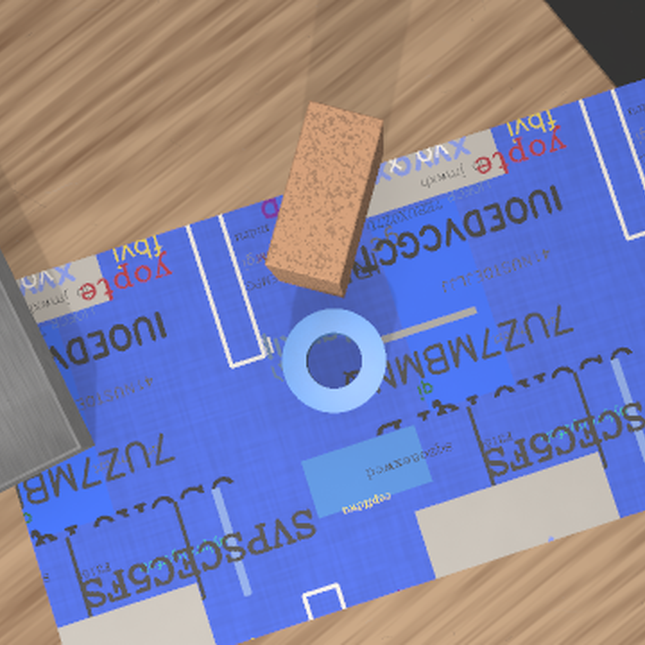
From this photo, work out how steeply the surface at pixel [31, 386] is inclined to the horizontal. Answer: 0°
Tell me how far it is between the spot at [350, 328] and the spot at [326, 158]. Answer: 4 inches
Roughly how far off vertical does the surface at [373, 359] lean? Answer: 90°
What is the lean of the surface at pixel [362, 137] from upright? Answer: 90°
